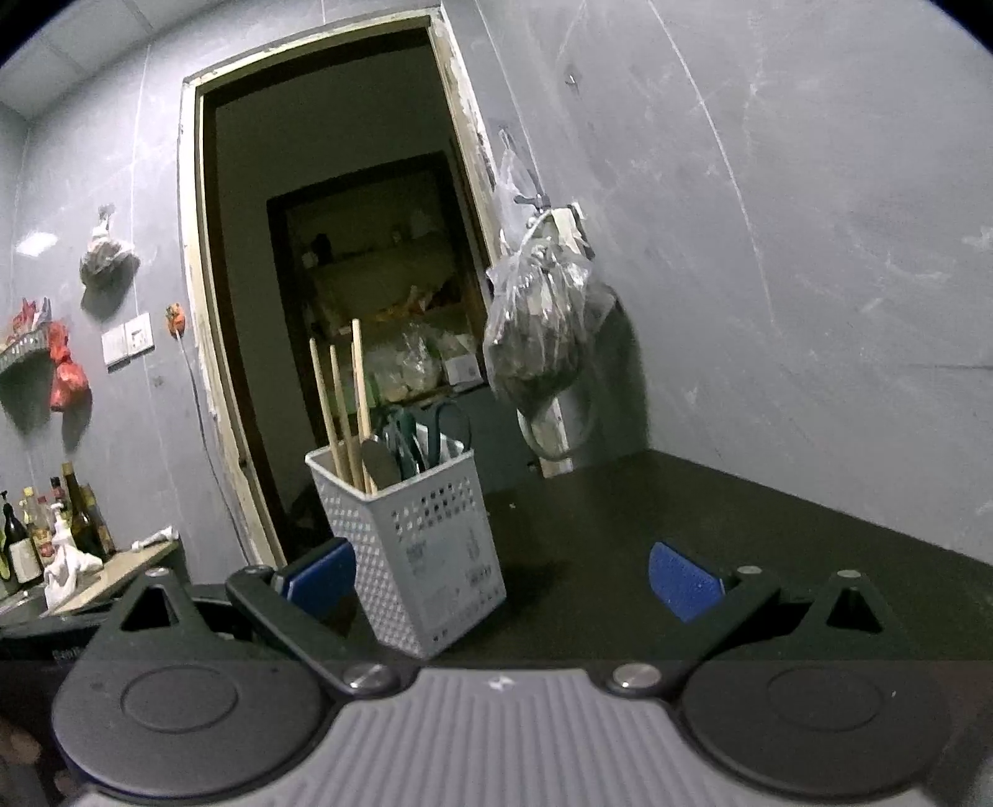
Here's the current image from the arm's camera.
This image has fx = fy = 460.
### Assuming the plastic bag located at (x=550, y=306) stays put, should the white perforated utensil holder located at (x=429, y=578) be carried down or up in the picture to reach it?
up

### To get the white perforated utensil holder located at (x=429, y=578) over to the plastic bag located at (x=550, y=306), would it have to move closer to the camera or farther from the camera?
farther

### Based on the image, is the plastic bag located at (x=550, y=306) more than 50 cm across? Reply YES or NO.
NO

